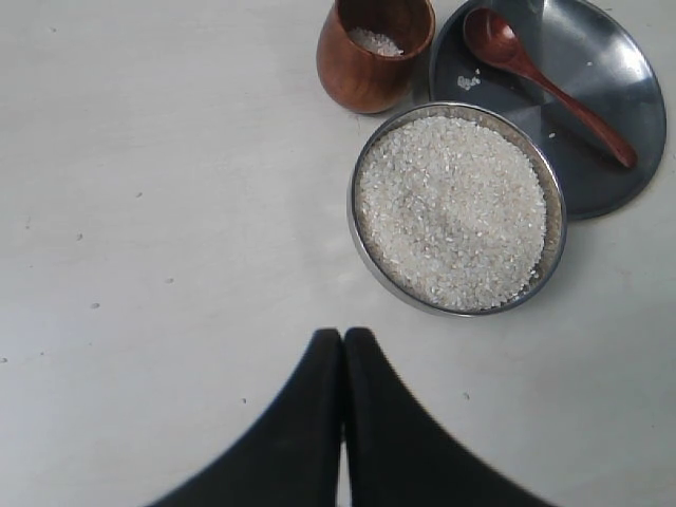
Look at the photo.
How far away from the viewer does the spoon at (583, 114) sit? -> 16.4 in
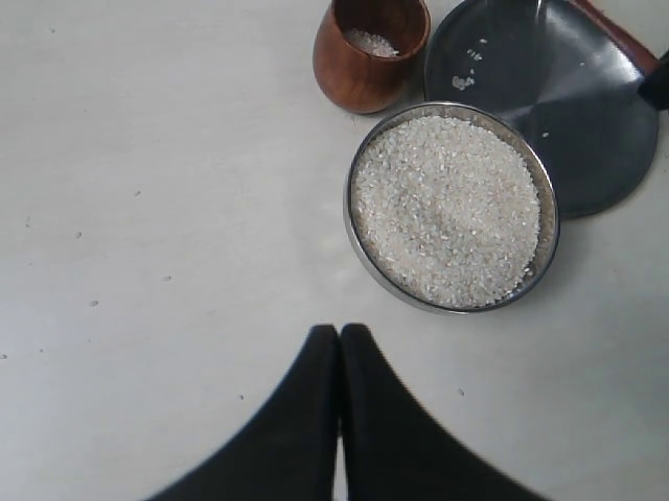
How far away from the viewer does the little rice at (371, 41) sit? -> 15.1 in
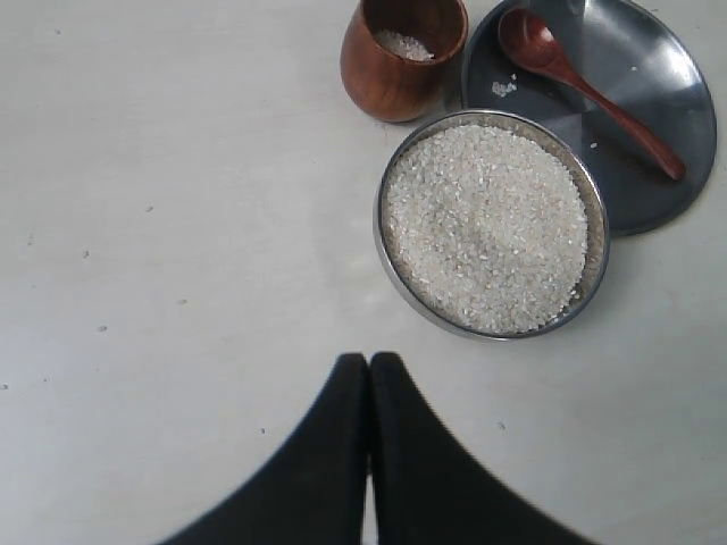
How far away from the viewer does the brown wooden cup at (398, 68) sit? -> 12.9 in
